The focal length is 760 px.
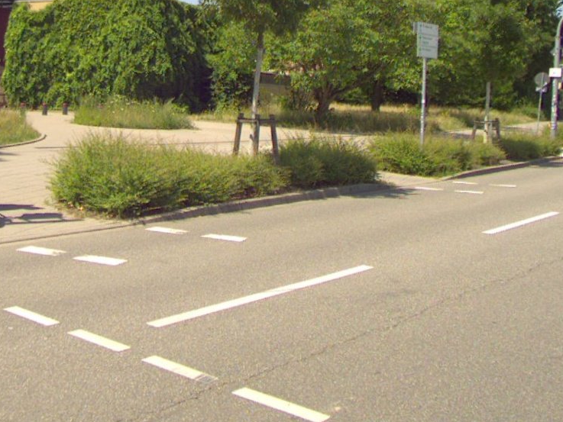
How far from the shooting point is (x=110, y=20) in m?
35.9

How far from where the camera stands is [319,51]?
3004 cm

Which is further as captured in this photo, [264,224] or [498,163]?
[498,163]

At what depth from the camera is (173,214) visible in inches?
390

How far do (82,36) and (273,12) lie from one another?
87.4 feet

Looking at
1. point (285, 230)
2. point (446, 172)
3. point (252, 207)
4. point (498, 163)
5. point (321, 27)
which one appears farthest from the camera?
point (321, 27)

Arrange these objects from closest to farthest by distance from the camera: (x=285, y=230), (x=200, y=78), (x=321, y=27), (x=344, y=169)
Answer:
1. (x=285, y=230)
2. (x=344, y=169)
3. (x=321, y=27)
4. (x=200, y=78)

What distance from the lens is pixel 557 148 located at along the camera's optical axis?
27966mm

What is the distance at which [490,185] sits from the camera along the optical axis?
16296 millimetres

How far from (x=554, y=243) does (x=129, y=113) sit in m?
19.0

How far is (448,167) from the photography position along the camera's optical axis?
18.8 metres

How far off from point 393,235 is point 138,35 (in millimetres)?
28245

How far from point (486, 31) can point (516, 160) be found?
3.45 meters

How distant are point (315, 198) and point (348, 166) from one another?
1.86m

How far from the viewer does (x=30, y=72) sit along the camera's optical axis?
1463 inches

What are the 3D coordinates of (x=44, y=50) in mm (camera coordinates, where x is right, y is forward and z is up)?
(-11941, 36890, 7783)

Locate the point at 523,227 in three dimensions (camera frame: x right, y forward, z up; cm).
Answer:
(297, 1068, -15)

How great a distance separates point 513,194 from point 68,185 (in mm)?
8125

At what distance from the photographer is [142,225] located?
9.15m

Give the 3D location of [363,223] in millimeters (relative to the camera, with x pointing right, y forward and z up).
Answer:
(991, 10265, -131)

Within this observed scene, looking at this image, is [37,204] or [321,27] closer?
[37,204]

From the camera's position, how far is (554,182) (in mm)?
17421

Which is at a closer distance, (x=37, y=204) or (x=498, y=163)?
(x=37, y=204)
